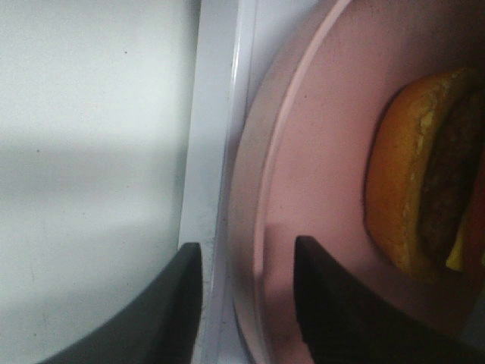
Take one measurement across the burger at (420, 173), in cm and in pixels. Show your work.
Real size ≈ 9.8 cm
Edges: (399, 269), (444, 73)
Size in pixels = √((444 - 399)² + (269 - 73)²) = 201 px
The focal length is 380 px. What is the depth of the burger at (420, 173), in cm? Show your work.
Depth = focal length · real size / size in pixels = 380 · 9.8 / 201 = 18.5 cm
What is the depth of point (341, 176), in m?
0.181
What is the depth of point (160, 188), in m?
0.177
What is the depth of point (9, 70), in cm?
13.3
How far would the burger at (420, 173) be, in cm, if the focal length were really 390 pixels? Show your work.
Depth = focal length · real size / size in pixels = 390 · 9.8 / 201 = 19.0 cm
